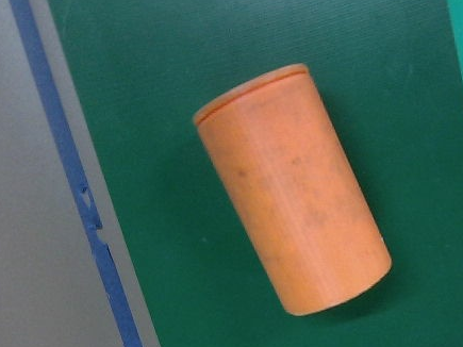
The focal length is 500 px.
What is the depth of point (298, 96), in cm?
16.7
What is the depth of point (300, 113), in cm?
16.7
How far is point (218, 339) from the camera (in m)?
0.21
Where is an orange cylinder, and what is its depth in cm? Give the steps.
Position in the image: (293, 189)
Edges: (244, 83), (348, 301)
Apparent size = √((348 - 244)² + (301 - 83)²) = 242 px
True size ≈ 8.3 cm
Depth = focal length · true size / apparent size = 500 · 8.3 / 242 = 17.1 cm
